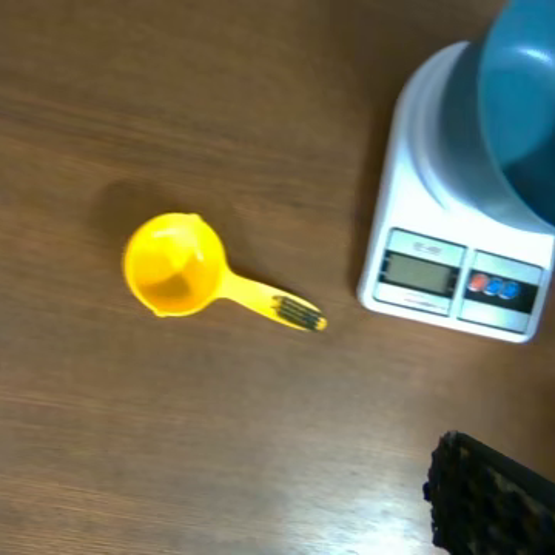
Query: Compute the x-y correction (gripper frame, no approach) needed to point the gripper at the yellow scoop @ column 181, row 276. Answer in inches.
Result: 0.7 inches to the left, 3.1 inches down
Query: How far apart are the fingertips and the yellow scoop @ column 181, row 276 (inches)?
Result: 10.0 inches
